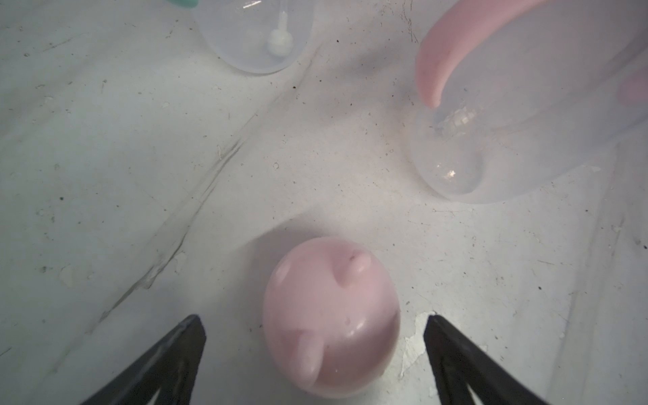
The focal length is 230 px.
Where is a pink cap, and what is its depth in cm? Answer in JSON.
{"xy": [329, 315], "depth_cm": 8.5}
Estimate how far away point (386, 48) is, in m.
0.192
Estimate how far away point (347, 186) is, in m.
0.153
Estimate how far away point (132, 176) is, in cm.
13.8
